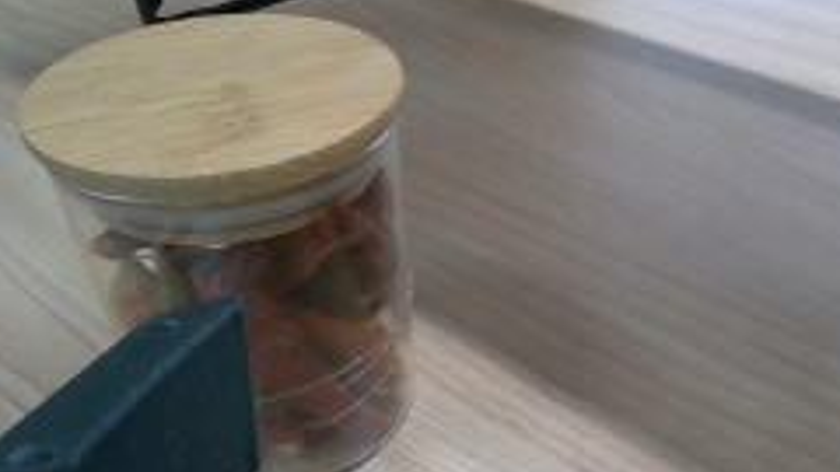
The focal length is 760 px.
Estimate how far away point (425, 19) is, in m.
0.39
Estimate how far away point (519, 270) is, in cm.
23.5
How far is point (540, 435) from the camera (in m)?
0.19
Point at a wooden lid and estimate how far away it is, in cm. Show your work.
Pixel: (218, 110)
Endpoints: (23, 127), (396, 96)
Apparent size = √((396 − 23)² + (127 − 96)²) = 374 px
Real size ≈ 6.2 cm
Depth = focal length × real size ÷ apparent size = 760 × 6.2 ÷ 374 = 12.6 cm
